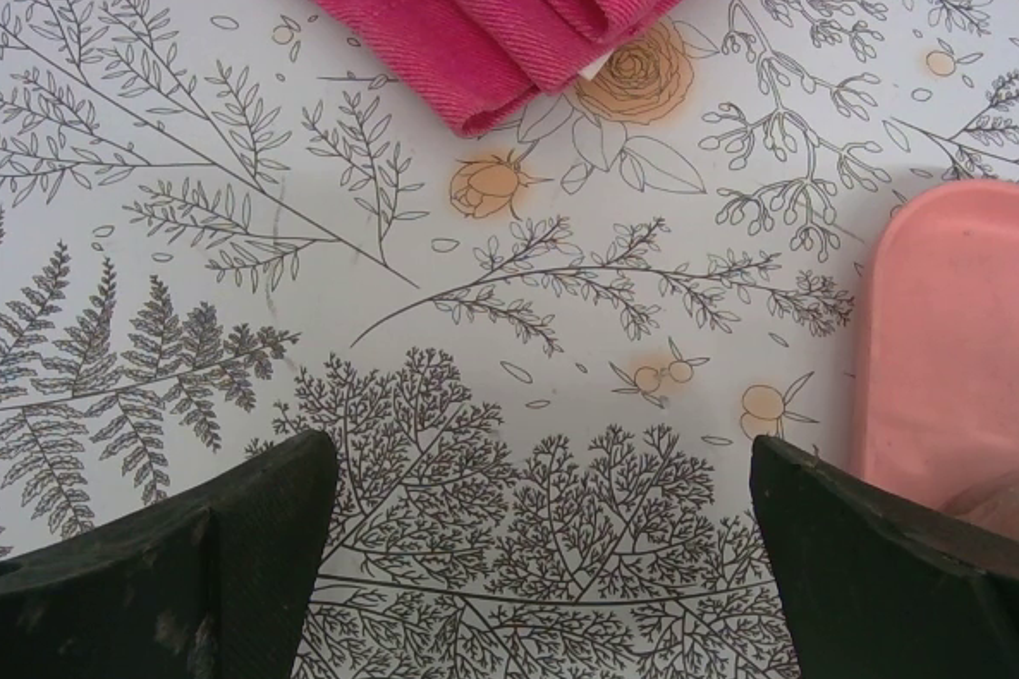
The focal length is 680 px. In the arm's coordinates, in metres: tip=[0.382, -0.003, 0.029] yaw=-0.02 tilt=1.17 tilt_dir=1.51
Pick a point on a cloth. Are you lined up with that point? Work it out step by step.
Cloth: at (509, 19)
Where the gripper would land if it went straight down: (534, 458)
Offset right in the picture ≈ -0.008 m
Offset up in the picture ≈ 0.104 m
Picture right, in the arm's axes = (cos(yaw), sin(yaw)) = (cos(-0.02), sin(-0.02)) = (1.000, -0.020)
Picture up, in the arm's axes = (-sin(yaw), cos(yaw)) = (0.020, 1.000)
Move = offset right × picture right + offset up × picture up = -0.008 × (1.000, -0.020) + 0.104 × (0.020, 1.000) = (-0.006, 0.104) m
Goal = tip + move = (0.382, -0.003) + (-0.006, 0.104) = (0.376, 0.101) m
Length of the move = √((-0.006)² + 0.104²) = 0.104 m
Lined up (within 0.02 m)? 0.104 ≥ 0.02, so no
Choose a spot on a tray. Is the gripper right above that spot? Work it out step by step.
Tray: at (971, 329)
Where the gripper would land if it went straight down: (534, 458)
Offset right in the picture ≈ 0.116 m
Offset up in the picture ≈ 0.034 m
Picture right, in the arm's axes = (cos(yaw), sin(yaw)) = (cos(-0.02), sin(-0.02)) = (1.000, -0.020)
Picture up, in the arm's axes = (-sin(yaw), cos(yaw)) = (0.020, 1.000)
Move = offset right × picture right + offset up × picture up = 0.116 × (1.000, -0.020) + 0.034 × (0.020, 1.000) = (0.117, 0.032) m
Goal = tip + move = (0.382, -0.003) + (0.117, 0.032) = (0.499, 0.029) m
Length of the move = √(0.117² + 0.032²) = 0.121 m
Lined up (within 0.02 m)? 0.121 ≥ 0.02, so no
